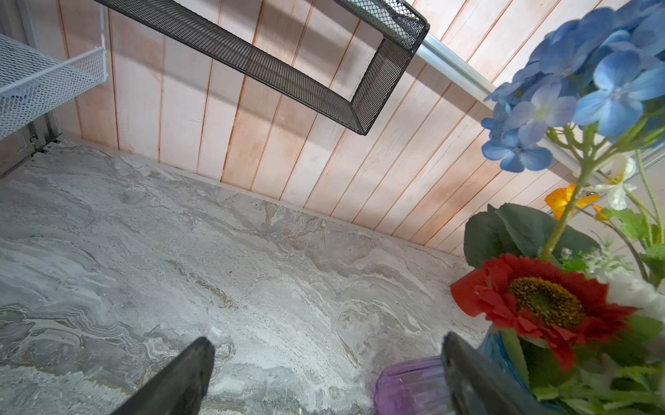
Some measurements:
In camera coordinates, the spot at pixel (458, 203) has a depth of 26 in.
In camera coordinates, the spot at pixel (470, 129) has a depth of 20 in.
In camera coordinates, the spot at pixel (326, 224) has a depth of 22 in.
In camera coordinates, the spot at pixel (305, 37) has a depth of 15 in.
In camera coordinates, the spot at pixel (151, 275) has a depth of 13 in.
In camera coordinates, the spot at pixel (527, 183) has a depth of 25 in.
